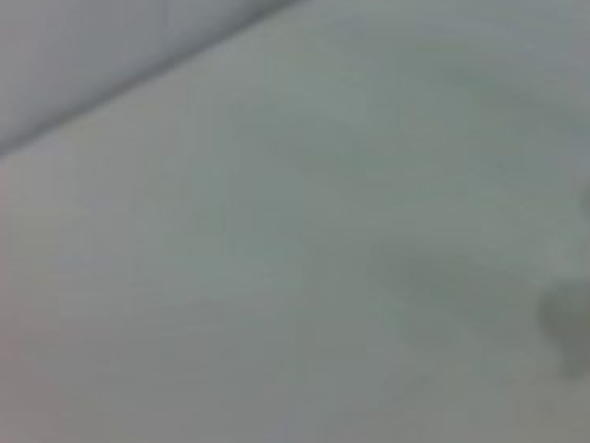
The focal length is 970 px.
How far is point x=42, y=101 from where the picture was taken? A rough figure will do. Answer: Roughly 0.55 meters.
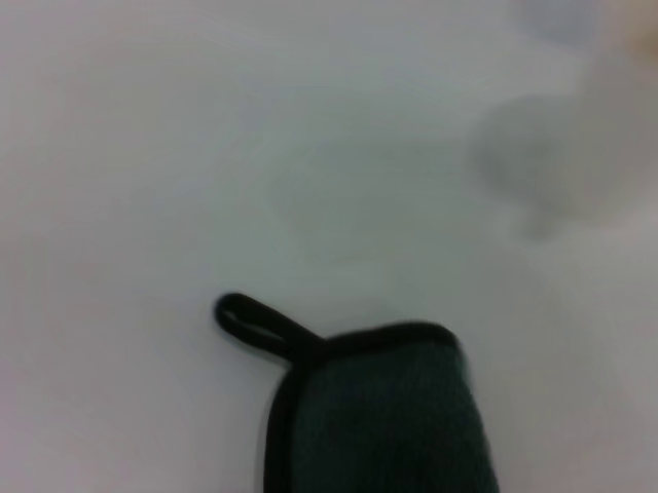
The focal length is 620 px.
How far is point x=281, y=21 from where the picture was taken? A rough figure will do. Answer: Roughly 0.33 meters.
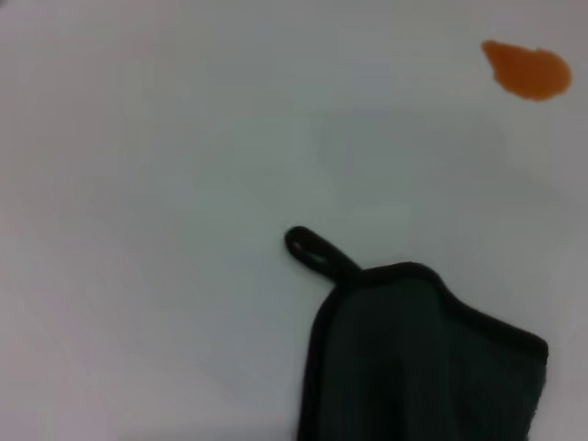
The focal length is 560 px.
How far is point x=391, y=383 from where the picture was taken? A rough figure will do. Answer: Roughly 0.23 meters.
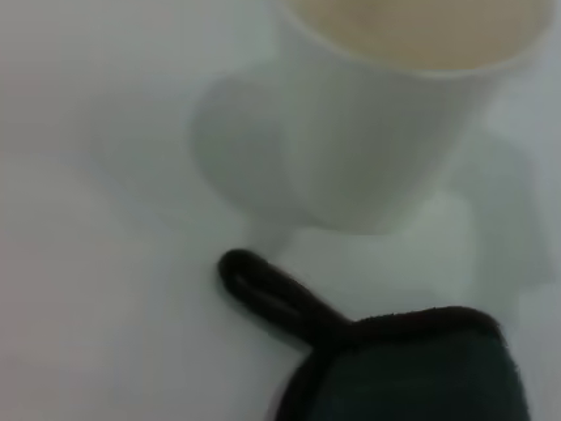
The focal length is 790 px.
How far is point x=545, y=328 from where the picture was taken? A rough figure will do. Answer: Roughly 0.23 meters.
